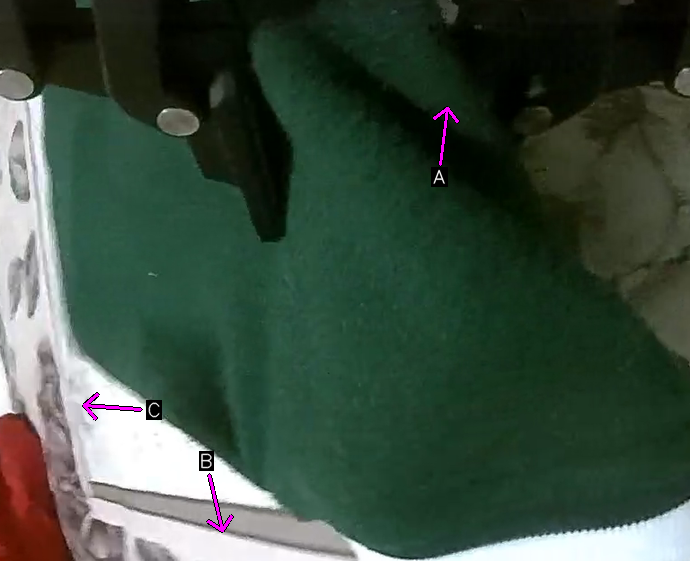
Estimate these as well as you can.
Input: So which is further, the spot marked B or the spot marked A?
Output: the spot marked B
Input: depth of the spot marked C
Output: 56.6 centimeters
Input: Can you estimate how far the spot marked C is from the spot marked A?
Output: 59.8 centimeters
